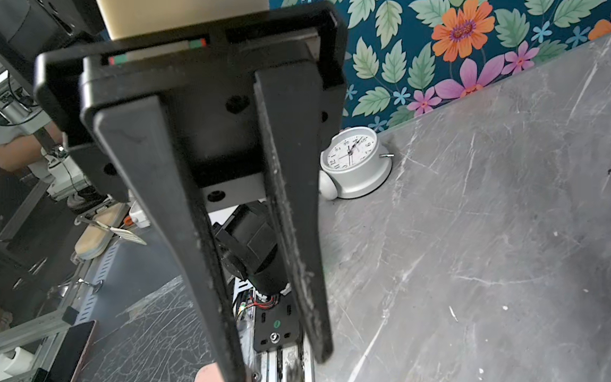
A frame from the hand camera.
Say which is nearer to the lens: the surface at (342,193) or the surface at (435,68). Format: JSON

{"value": "surface at (342,193)"}

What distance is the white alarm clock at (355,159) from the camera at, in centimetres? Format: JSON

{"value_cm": 58.1}

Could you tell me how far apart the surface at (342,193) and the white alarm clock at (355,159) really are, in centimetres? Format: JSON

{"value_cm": 5.5}

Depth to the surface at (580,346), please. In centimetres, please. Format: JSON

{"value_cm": 32.7}

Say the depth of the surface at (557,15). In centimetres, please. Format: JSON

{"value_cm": 64.4}

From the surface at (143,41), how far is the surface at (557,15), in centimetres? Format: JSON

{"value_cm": 75.2}

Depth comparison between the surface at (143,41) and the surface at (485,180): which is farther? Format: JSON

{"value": "surface at (485,180)"}

